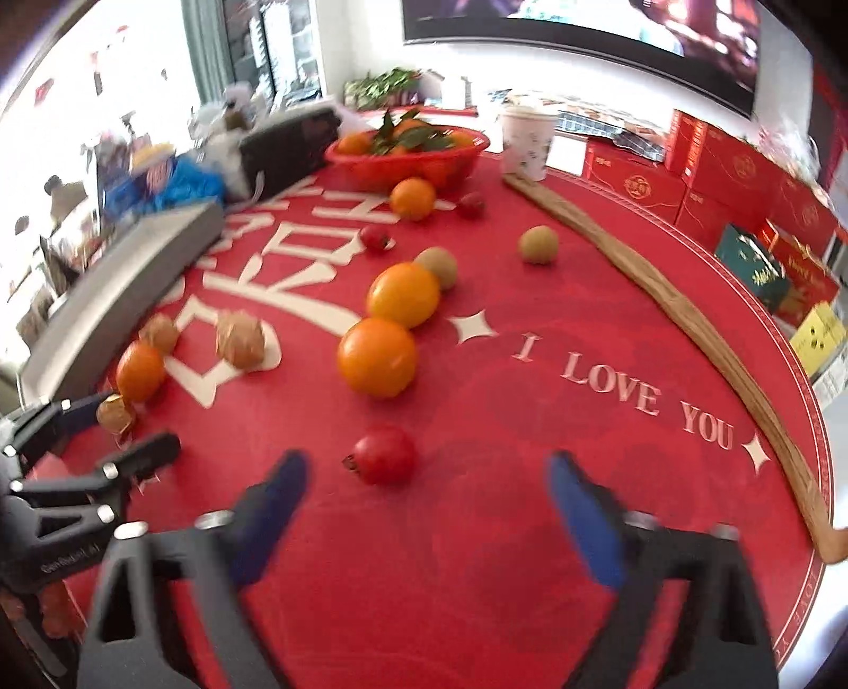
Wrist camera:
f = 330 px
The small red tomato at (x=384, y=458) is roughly 24 millimetres across.
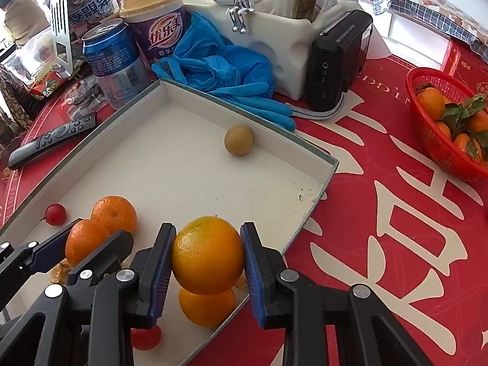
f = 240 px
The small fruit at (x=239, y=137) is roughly 25 millimetres across.
